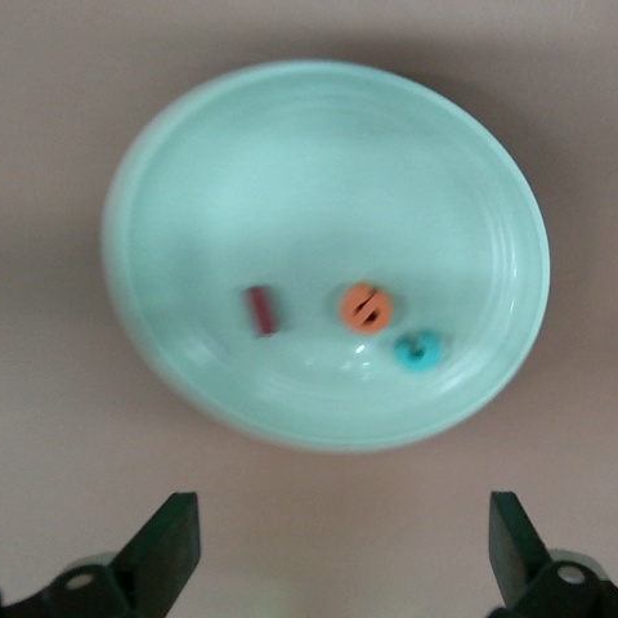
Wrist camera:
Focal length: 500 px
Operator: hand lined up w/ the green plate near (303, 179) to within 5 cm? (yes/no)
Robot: No
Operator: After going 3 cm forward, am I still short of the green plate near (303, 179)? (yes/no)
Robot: Yes
